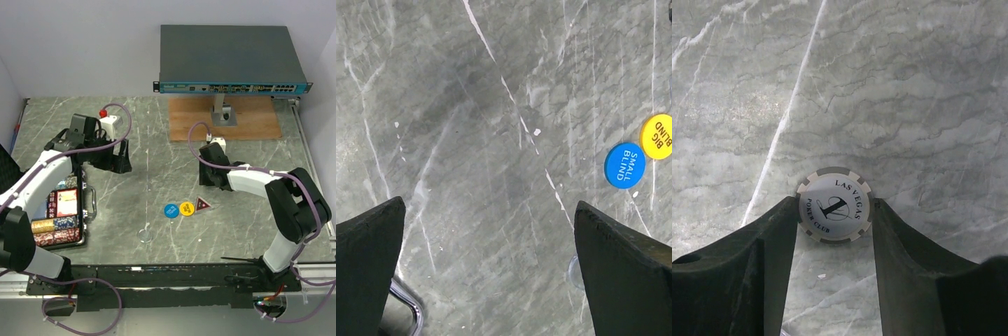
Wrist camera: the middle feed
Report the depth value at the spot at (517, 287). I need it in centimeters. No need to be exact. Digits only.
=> 31
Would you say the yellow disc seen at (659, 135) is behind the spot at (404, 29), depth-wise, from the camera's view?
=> yes
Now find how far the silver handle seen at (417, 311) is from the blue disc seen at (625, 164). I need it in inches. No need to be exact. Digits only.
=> 10
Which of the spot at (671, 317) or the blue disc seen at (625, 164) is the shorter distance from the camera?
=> spot at (671, 317)
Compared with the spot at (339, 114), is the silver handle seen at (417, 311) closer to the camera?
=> no
